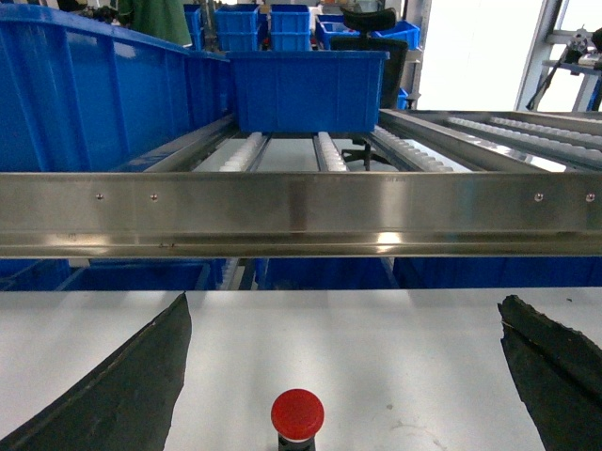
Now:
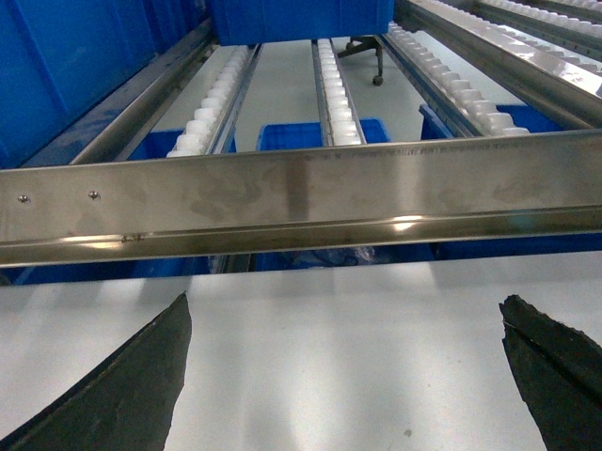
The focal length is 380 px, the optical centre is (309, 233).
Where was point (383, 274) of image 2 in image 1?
[369, 295]
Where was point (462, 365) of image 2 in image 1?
[434, 360]
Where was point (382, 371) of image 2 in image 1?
[367, 363]
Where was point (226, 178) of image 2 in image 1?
[254, 189]
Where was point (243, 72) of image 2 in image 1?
[258, 148]
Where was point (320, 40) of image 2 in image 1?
[320, 132]
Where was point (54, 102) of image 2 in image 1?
[120, 145]
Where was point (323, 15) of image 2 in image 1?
[323, 114]
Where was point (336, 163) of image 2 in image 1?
[335, 183]
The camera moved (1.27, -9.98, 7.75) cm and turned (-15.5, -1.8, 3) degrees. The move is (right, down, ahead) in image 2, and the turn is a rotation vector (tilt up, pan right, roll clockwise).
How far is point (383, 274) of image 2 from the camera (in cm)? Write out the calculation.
Same point in image 1: (369, 295)
Lens distortion: small
Corrected for the turn = (369, 295) rotated by (15.5, 1.8, -3) degrees = (381, 188)
Shift in y = 188 − 274 = -86 px
Pixels from centre = 188 − 233 = -45 px
Depth = (focal length × move down − pixels from centre × move ahead) ÷ shift = (380 × (-9.98) − (-45) × 7.75) ÷ (-86) = (-3792.4 − (-348.75)) ÷ (-86) = -3443.65 ÷ (-86) = 40.0 cm
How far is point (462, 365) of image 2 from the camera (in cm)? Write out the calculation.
Same point in image 1: (434, 360)
Lens distortion: small
Corrected for the turn = (434, 360) rotated by (15.5, 1.8, -3) degrees = (445, 247)
Shift in y = 247 − 365 = -118 px
Pixels from centre = 247 − 233 = 14 px
Depth = (focal length × move down − pixels from centre × move ahead) ÷ shift = (380 × (-9.98) − 14 × 7.75) ÷ (-118) = (-3792.4 − 108.5) ÷ (-118) = -3900.9 ÷ (-118) = 33.1 cm
